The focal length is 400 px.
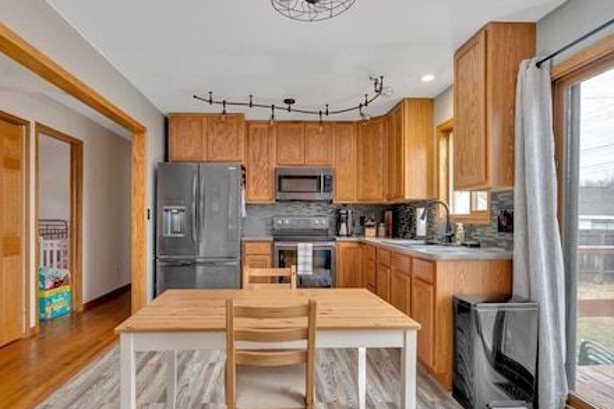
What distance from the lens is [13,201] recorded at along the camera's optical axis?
11.5ft

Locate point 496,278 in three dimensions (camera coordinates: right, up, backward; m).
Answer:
(1.28, -0.51, -2.79)

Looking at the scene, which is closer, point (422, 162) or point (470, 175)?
point (470, 175)

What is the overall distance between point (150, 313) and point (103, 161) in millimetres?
4206

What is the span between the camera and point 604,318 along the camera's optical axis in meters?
2.38

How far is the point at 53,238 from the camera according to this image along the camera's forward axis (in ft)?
22.4

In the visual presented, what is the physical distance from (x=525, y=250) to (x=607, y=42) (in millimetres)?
1208

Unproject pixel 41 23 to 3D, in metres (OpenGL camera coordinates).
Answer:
(-1.51, 1.02, -2.21)

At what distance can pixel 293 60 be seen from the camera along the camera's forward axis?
10.5 feet

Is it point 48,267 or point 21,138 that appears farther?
point 48,267

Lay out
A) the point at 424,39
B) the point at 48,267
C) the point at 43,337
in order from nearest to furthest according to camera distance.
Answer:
1. the point at 424,39
2. the point at 43,337
3. the point at 48,267

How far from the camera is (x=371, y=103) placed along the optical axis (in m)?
4.54

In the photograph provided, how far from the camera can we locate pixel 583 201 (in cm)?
251

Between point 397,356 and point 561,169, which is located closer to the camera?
point 561,169

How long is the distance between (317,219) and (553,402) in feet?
10.6

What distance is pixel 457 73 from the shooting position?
125 inches

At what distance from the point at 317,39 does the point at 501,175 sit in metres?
1.55

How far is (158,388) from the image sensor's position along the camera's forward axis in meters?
2.58

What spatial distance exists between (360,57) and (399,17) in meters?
0.64

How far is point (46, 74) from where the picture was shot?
93.6 inches

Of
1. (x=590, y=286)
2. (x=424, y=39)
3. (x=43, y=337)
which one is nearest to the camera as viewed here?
(x=590, y=286)

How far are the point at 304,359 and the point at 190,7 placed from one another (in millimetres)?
2086

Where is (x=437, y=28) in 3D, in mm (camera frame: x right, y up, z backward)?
(851, 1155, -2767)
